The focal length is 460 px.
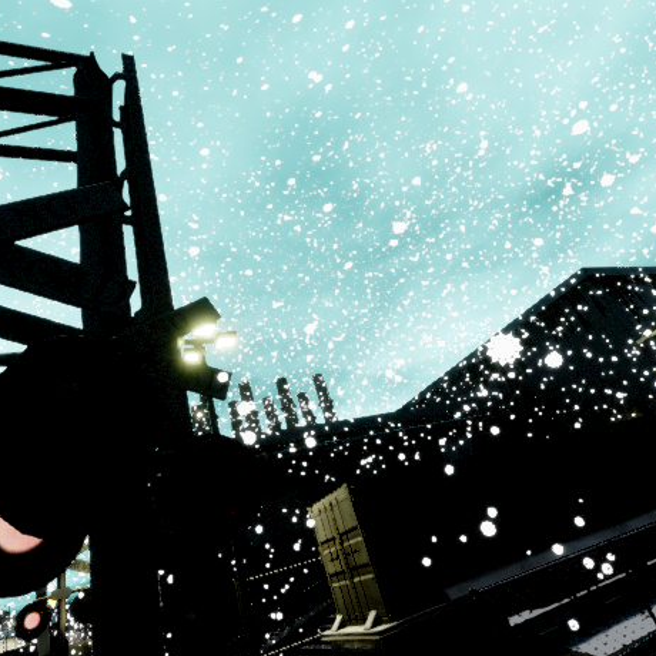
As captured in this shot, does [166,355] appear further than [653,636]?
No

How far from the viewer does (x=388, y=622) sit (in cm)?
952

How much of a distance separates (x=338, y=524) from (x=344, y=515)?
1.40ft

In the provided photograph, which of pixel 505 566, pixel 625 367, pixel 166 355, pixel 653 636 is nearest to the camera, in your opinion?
pixel 166 355

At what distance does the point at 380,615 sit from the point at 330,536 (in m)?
2.13

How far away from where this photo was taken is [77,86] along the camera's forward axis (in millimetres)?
4997

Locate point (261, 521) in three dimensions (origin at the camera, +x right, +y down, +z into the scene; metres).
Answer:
(-3.95, 10.97, 26.75)

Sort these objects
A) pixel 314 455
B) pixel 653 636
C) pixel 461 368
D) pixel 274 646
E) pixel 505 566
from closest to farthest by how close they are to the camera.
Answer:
pixel 653 636 < pixel 505 566 < pixel 274 646 < pixel 314 455 < pixel 461 368

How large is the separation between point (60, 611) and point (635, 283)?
41.8 metres

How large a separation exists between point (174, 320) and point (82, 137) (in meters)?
2.99

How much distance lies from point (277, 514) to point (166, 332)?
85.7ft

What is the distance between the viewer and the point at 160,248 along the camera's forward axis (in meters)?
4.25

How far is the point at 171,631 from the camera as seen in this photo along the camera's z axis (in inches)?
867

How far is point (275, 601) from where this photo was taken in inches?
985

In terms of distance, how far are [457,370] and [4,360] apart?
149 feet

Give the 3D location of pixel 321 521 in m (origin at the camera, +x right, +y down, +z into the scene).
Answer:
(-0.24, 4.77, 11.79)

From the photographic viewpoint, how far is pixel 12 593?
239 cm

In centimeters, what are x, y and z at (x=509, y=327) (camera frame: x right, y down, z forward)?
(1487, -22, 3980)

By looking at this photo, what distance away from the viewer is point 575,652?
10.4 metres

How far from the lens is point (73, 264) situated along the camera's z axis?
7.92 feet

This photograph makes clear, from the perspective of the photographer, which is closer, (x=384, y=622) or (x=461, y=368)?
(x=384, y=622)

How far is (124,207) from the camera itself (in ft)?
8.93
